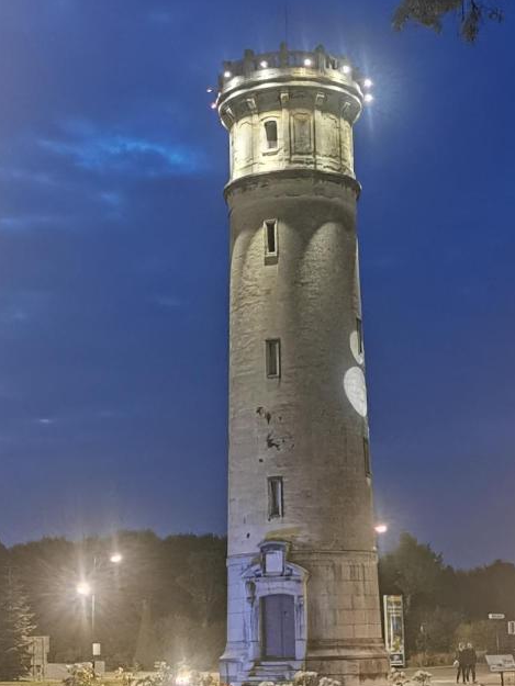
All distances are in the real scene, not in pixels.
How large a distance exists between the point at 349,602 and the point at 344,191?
15.6 metres

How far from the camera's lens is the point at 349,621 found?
38.9 meters

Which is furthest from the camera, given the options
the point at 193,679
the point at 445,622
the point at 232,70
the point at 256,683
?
the point at 445,622

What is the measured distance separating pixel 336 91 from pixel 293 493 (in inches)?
624

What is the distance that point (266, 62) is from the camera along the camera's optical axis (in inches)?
1738

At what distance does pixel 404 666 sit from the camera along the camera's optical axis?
153 ft

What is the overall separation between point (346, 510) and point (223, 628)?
32599mm

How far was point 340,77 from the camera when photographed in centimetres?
4420

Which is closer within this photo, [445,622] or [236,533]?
[236,533]

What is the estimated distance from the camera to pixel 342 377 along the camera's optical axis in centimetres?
4091

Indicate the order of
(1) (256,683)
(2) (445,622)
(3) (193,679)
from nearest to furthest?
1. (3) (193,679)
2. (1) (256,683)
3. (2) (445,622)

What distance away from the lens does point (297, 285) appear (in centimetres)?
4146

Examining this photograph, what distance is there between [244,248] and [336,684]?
92.8 ft

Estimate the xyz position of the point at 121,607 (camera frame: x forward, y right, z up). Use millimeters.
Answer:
(79014, -9608, -18685)

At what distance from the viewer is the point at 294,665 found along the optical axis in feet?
124

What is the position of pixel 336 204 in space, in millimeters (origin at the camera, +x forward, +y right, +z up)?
(43048, 3048, 5330)

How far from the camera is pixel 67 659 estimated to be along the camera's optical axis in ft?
226

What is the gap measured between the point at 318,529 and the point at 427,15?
25.8 metres

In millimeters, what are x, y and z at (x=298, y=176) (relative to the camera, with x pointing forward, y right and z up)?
(42614, 1551, 6360)

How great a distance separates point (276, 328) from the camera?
41.2m

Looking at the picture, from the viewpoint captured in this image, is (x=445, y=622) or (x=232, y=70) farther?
(x=445, y=622)

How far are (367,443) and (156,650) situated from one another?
28.1 metres

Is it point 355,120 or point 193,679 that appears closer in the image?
point 193,679
